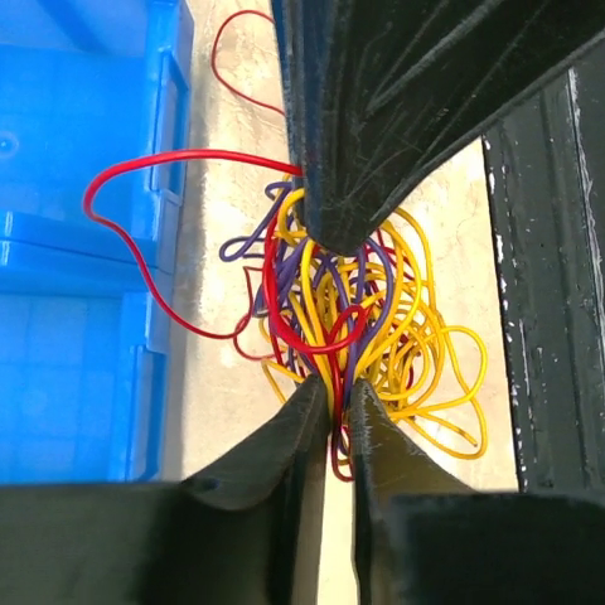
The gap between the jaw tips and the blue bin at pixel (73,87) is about twenty-eight centimetres.
